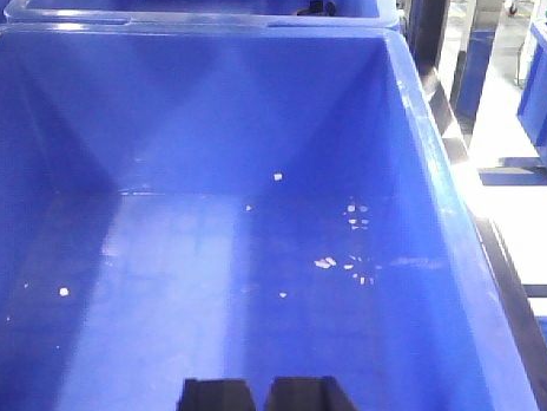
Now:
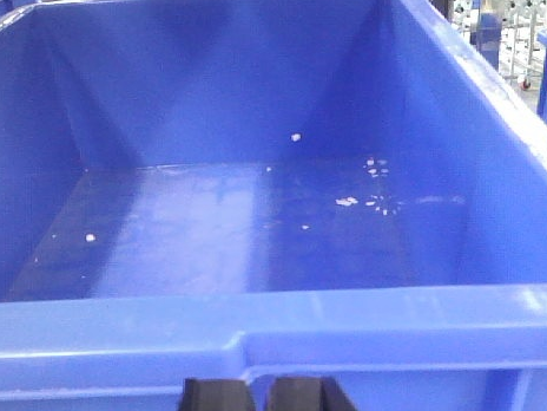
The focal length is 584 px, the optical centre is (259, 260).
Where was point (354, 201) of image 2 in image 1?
[332, 262]
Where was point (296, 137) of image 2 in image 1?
[278, 176]
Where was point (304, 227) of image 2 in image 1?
[282, 294]
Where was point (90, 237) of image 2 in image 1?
[63, 292]
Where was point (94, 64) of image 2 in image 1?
[68, 93]
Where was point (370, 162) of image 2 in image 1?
[351, 208]
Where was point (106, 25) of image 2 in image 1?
[82, 55]
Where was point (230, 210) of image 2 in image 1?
[208, 264]
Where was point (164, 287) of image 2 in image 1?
[141, 366]
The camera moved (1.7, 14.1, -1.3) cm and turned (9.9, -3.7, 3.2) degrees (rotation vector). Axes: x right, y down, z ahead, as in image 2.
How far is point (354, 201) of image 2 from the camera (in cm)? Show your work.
In image 1: (332, 262)
Lens distortion: small
Without the rotation = (332, 262) rotated by (-9.9, 3.7, -3.2) degrees = (375, 359)
Shift in y = 359 - 201 = 158 px
Pixels from centre = 359 - 260 = 99 px
Depth = (focal length × move down - pixels from centre × move ahead) / shift = (584 × 14.1 - 99 × (-1.3)) / 158 = (8234.4 - (-128.7)) / 158 = 8363.1 / 158 = 52.9 cm
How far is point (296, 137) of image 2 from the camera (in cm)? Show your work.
In image 1: (278, 176)
Lens distortion: small
Without the rotation = (278, 176) rotated by (-9.9, 3.7, -3.2) degrees = (314, 275)
Shift in y = 275 - 137 = 138 px
Pixels from centre = 275 - 260 = 15 px
Depth = (focal length × move down - pixels from centre × move ahead) / shift = (584 × 14.1 - 15 × (-1.3)) / 138 = (8234.4 - (-19.5)) / 138 = 8253.9 / 138 = 59.8 cm
